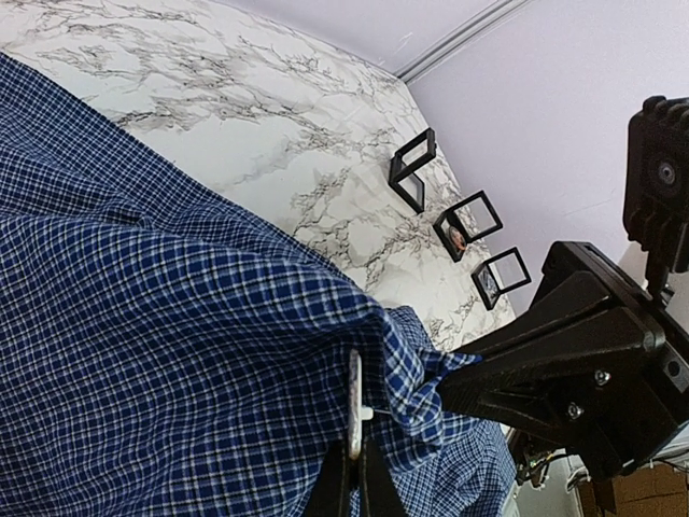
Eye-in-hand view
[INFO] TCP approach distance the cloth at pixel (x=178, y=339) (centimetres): 4.4
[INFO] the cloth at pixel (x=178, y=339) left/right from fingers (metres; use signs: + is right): -0.070
